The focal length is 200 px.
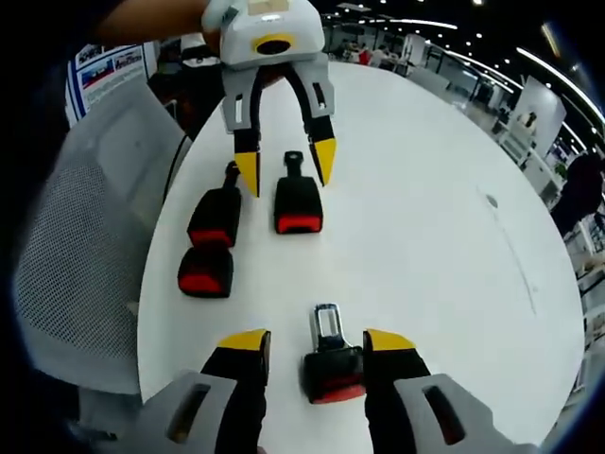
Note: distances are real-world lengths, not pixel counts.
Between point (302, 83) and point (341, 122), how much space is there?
29.8cm

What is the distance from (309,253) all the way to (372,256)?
73 mm

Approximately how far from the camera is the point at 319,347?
15.6 centimetres

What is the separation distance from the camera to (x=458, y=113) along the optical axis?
0.732 metres

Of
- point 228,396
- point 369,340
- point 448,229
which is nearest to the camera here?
point 228,396

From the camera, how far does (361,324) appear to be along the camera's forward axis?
18.0 cm

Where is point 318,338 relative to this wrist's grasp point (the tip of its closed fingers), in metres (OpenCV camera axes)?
(0.005, 0.031, 0.040)

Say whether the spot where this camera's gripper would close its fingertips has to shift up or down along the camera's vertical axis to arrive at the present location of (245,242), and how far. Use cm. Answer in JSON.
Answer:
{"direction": "up", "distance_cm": 5.4}

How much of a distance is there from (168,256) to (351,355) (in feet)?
0.738

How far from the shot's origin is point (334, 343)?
0.518 ft

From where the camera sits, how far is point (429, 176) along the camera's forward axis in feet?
1.062

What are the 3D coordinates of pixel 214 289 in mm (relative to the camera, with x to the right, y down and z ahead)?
(-86, 50, 166)

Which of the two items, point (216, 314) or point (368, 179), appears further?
point (368, 179)

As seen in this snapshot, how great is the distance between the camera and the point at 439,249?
235mm

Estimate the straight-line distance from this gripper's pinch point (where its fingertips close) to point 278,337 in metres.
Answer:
0.063

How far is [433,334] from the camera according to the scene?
17.4 centimetres

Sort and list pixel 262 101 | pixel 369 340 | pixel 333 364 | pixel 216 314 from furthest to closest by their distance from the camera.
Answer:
pixel 262 101 → pixel 216 314 → pixel 333 364 → pixel 369 340

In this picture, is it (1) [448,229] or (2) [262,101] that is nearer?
(1) [448,229]

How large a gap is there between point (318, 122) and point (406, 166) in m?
0.239

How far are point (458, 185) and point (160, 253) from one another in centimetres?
52.9

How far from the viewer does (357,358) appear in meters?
0.141

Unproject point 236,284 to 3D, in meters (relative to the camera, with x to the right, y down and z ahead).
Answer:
(-0.073, 0.050, 0.193)

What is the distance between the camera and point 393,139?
38.8 centimetres

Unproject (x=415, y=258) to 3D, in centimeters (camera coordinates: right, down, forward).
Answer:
(13.4, 2.9, 22.4)

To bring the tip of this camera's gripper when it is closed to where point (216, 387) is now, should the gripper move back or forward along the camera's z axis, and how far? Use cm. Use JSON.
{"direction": "back", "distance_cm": 7.6}

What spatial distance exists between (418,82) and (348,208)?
1.500 meters

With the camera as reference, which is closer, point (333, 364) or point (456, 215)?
point (333, 364)
